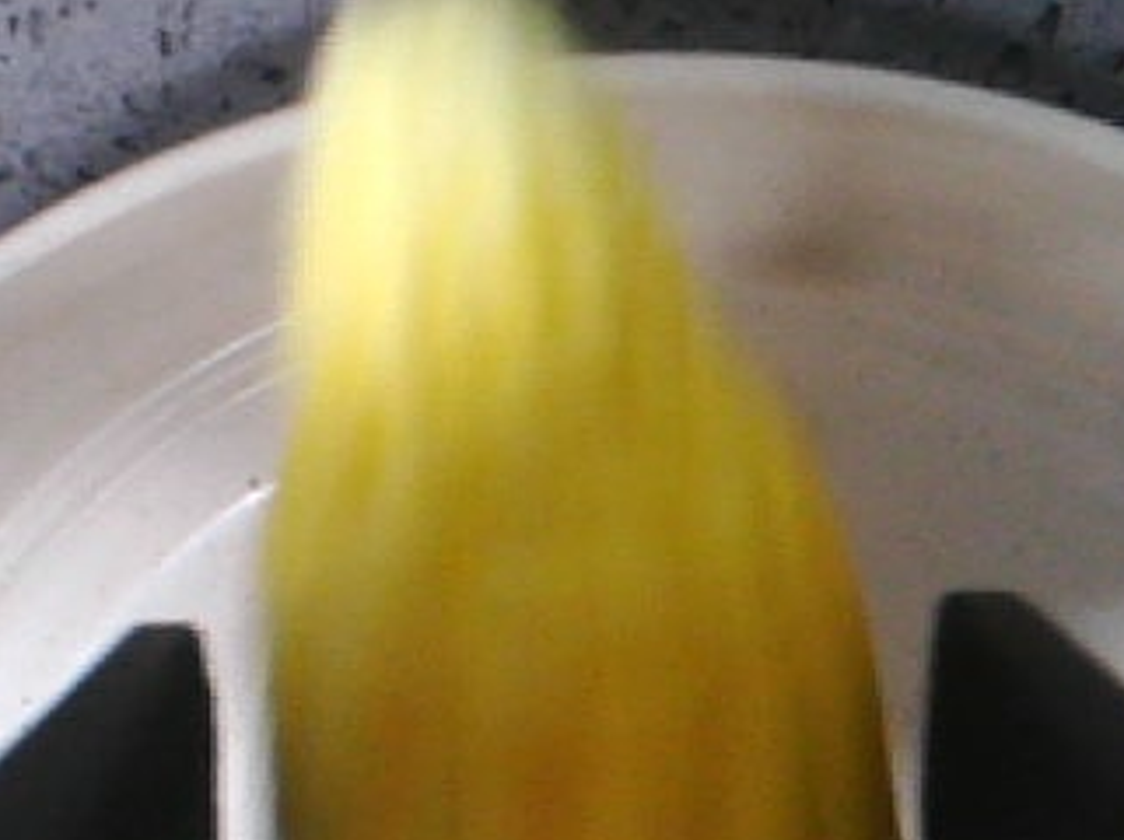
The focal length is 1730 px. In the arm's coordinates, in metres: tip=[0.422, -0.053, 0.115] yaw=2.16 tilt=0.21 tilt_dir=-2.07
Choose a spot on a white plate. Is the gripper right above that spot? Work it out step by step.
White plate: pixel (1111, 386)
Going straight down, the gripper lands at: (578, 715)
Offset right in the picture ≈ 0.041 m
Offset up in the picture ≈ 0.018 m
Picture right, in the arm's axes = (cos(yaw), sin(yaw)) = (cos(2.16), sin(2.16)) = (-0.556, 0.831)
Picture up, in the arm's axes = (-sin(yaw), cos(yaw)) = (-0.831, -0.556)
Move = offset right * picture right + offset up * picture up = 0.041 * (-0.556, 0.831) + 0.018 * (-0.831, -0.556) = (-0.038, 0.024) m
Goal = tip + move = (0.422, -0.053) + (-0.038, 0.024) = (0.384, -0.029) m
Distance to move = sqrt((-0.038)^2 + 0.024^2) = 0.045 m
Lined up (within 0.02 m)? 0.045 >= 0.02, so no
